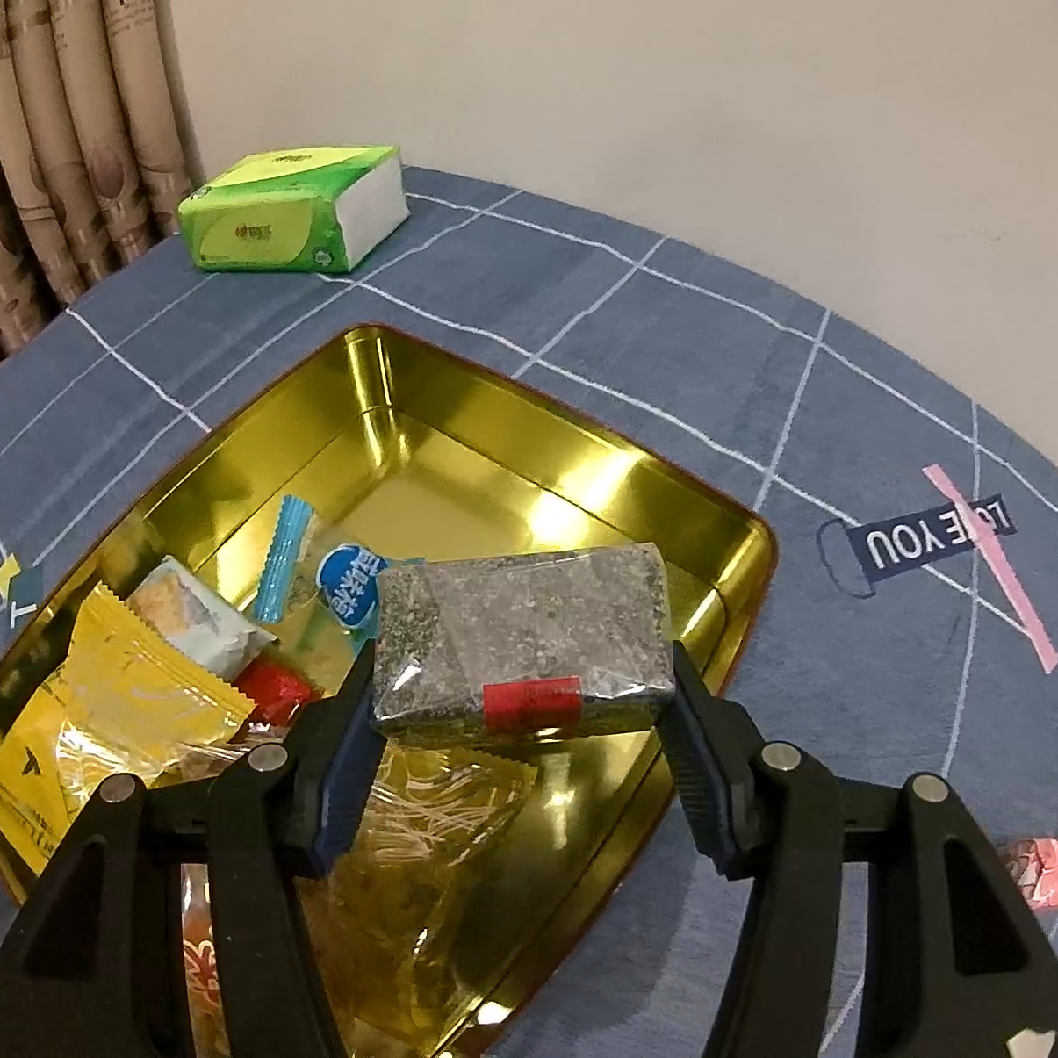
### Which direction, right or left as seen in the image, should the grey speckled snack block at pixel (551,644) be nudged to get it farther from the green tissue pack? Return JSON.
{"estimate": "right"}

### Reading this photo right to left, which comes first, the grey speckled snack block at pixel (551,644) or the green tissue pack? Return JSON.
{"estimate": "the grey speckled snack block"}

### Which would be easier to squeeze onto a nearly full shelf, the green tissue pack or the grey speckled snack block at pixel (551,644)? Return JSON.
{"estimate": "the grey speckled snack block"}

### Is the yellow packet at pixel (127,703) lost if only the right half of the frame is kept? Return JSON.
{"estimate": "yes"}

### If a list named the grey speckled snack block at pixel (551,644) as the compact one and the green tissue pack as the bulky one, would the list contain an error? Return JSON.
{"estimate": "no"}

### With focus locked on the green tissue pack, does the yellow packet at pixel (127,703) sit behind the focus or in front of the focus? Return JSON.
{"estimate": "in front of the focus"}

